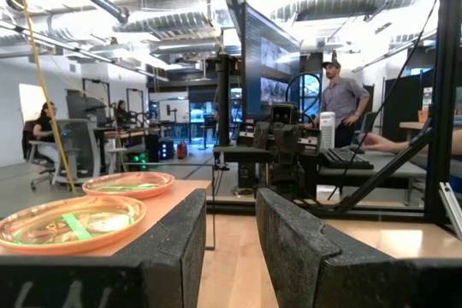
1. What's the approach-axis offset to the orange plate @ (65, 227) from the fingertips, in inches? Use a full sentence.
The forward offset of the orange plate @ (65, 227) from the gripper's fingertips along the approach axis is 7.2 in.
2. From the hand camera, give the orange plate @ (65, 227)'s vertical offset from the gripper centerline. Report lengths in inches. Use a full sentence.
The up/down offset of the orange plate @ (65, 227) from the tool axis, in the end effector's frame, is 5.4 in down.
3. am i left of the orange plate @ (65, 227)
no
